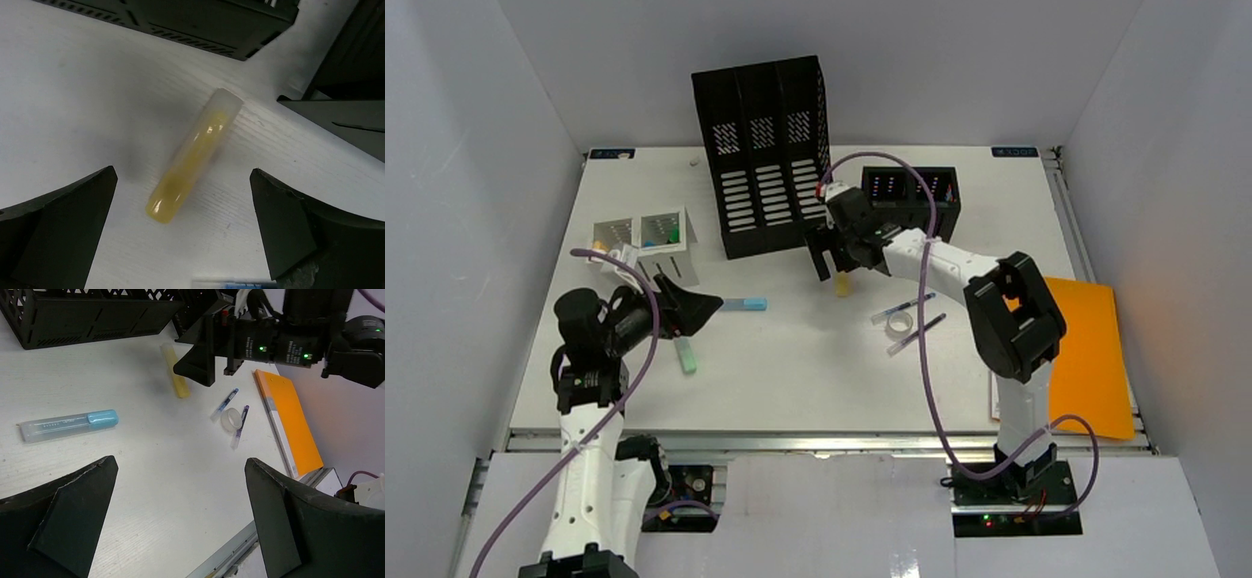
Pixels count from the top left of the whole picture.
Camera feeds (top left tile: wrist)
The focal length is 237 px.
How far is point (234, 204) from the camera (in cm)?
20.4
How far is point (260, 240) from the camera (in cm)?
21.1
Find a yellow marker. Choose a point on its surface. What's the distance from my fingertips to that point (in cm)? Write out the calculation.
Where the fingertips would meet: at (182, 174), depth ≈ 14.9 cm
Yellow marker: at (192, 158), depth ≈ 18.0 cm
Forward = object depth - fingertip depth = 18.0 - 14.9 = 3.1 cm
Right of the fingertips ≈ 0.6 cm
Down from the fingertips ≈ -0.9 cm
Straight-line distance = √(forward² + right² + down²) = √(3.1² + 0.6² + (-0.9)²) = 3.3 cm
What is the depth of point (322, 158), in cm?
19.9
